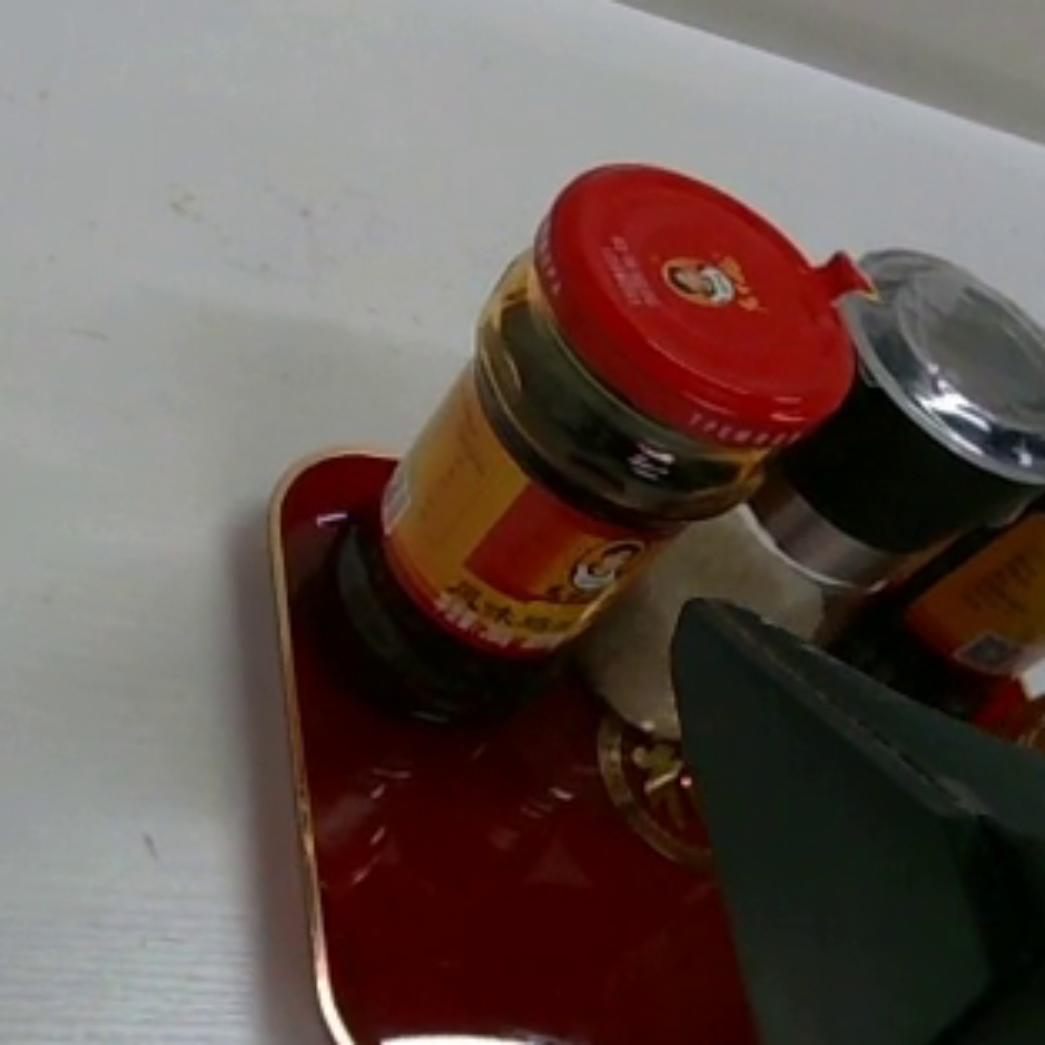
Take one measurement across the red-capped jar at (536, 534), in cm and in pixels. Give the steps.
True span ~ 13.7 cm
Edges: (414, 710), (759, 214)
Span in pixels = sqrt((759 - 414)**2 + (710 - 214)**2) = 604 px
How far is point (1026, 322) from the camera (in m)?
0.29
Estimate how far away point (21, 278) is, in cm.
37.0
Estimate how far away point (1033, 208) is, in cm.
63.3
